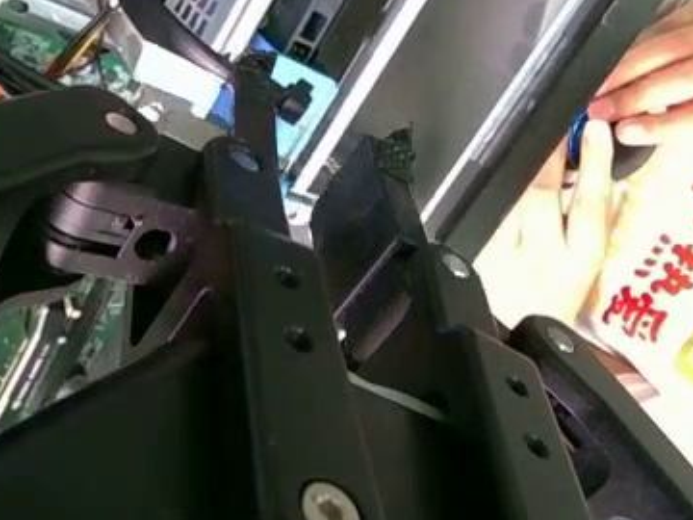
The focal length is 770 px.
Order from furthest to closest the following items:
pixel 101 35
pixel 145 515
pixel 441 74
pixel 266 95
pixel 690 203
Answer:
pixel 690 203
pixel 441 74
pixel 101 35
pixel 266 95
pixel 145 515

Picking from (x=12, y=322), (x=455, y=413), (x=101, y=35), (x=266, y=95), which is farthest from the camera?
(x=12, y=322)

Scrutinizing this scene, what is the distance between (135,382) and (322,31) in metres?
0.14

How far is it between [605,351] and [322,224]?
64.7 centimetres

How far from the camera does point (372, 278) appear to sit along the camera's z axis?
0.13 m

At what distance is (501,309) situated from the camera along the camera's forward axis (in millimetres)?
552

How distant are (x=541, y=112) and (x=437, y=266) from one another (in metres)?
0.12

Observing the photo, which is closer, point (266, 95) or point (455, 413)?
point (455, 413)

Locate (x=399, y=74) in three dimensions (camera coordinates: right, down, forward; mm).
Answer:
(20, -71, 293)

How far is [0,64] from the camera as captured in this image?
232mm

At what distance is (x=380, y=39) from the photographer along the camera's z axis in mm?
211

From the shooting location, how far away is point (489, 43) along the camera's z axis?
26.3cm

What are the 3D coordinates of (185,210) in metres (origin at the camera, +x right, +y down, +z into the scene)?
(-0.024, -0.007, 0.111)

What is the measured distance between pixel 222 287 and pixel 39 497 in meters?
0.03

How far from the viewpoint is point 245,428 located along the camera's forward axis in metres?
0.07

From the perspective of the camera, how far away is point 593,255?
49.3 cm

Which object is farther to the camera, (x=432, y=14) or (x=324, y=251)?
(x=432, y=14)

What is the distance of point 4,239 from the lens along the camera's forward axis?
0.09m

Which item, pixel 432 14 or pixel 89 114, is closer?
pixel 89 114

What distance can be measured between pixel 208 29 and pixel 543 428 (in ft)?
0.51

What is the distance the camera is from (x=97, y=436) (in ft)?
0.22

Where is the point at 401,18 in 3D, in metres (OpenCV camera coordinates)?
(0.015, -0.066, 0.209)

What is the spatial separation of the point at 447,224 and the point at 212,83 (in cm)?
11.5
